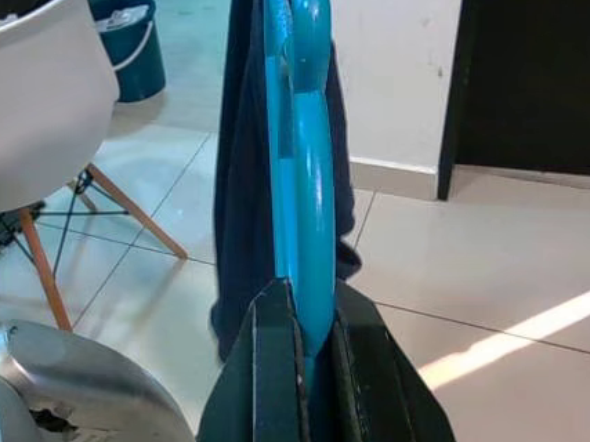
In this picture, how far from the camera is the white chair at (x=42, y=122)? 88.3 centimeters.
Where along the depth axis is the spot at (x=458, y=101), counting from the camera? 110.1 centimeters.
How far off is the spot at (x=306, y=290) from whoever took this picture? 8.2 centimeters.
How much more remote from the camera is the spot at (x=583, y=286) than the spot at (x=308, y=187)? 108.3 centimeters.
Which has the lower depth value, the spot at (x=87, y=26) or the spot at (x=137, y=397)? The spot at (x=137, y=397).
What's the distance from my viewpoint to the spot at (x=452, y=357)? 108.8 centimeters.
